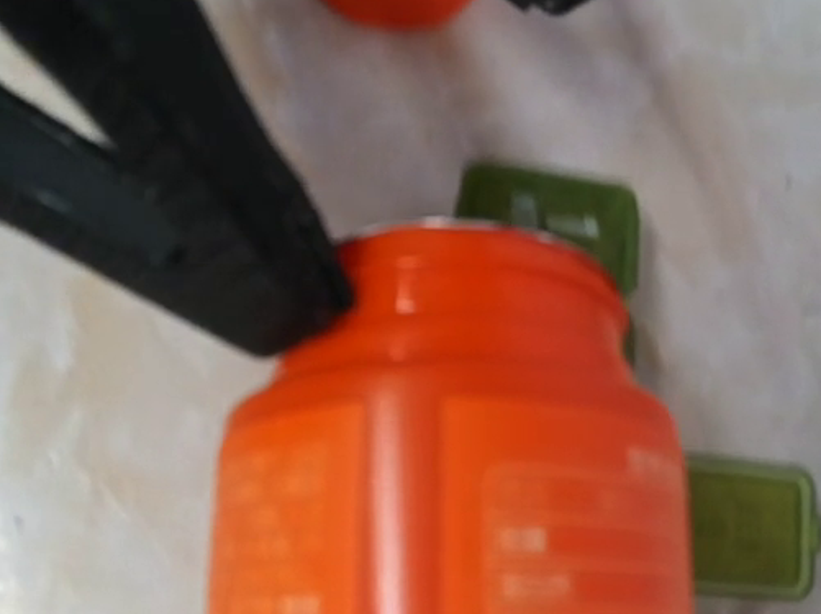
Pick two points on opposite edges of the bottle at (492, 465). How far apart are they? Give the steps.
Real size ≈ 4.5 cm
Edge pixels: (220, 465), (682, 465)
Apparent size = 682 - 220 = 462 px
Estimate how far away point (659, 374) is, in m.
0.20
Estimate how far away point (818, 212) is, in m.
0.22
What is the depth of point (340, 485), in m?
0.07
